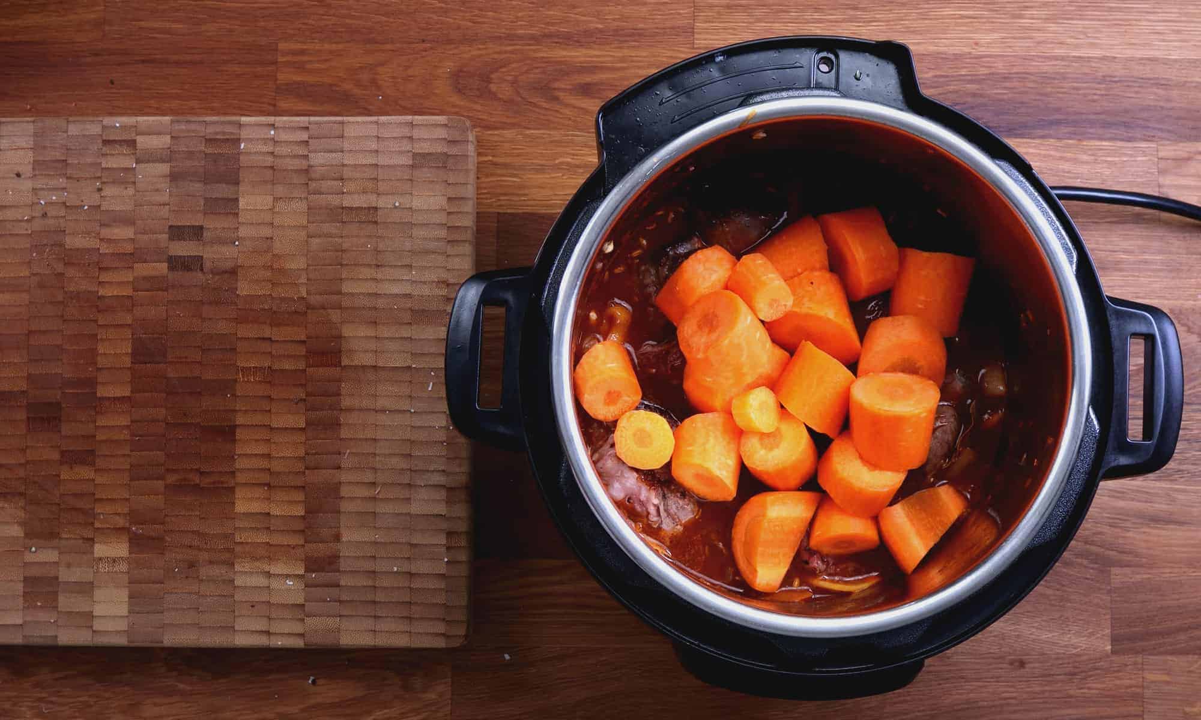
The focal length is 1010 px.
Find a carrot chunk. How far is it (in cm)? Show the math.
Pixel: (723, 350)
Edges: (720, 410), (725, 290)
Apparent span = √((725 − 720)² + (410 − 290)²) = 120 px
Real span ≈ 5.7 cm
Distance from the camera = focal length × real span / apparent span = 1010 × 5.7 / 120 = 48.0 cm
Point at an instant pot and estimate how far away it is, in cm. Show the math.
Pixel: (1010, 247)
Edges: (475, 277), (1160, 463)
Apparent span = √((1160 − 475)² + (463 − 277)²) = 710 px
Real span ≈ 31.7 cm
Distance from the camera = focal length × real span / apparent span = 1010 × 31.7 / 710 = 45.1 cm
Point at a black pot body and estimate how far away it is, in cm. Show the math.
Pixel: (561, 487)
Edges: (555, 223), (1065, 541)
Apparent span = √((1065 − 555)² + (541 − 223)²) = 601 px
Real span ≈ 27.0 cm
Distance from the camera = focal length × real span / apparent span = 1010 × 27.0 / 601 = 45.4 cm
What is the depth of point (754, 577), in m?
0.477
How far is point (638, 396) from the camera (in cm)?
48.7
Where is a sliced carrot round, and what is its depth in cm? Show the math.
Pixel: (770, 535)
Edges: (746, 582), (792, 492)
Apparent span = √((792 − 746)² + (582 − 492)²) = 101 px
Real span ≈ 4.8 cm
Distance from the camera = focal length × real span / apparent span = 1010 × 4.8 / 101 = 48.0 cm
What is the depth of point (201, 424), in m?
0.570
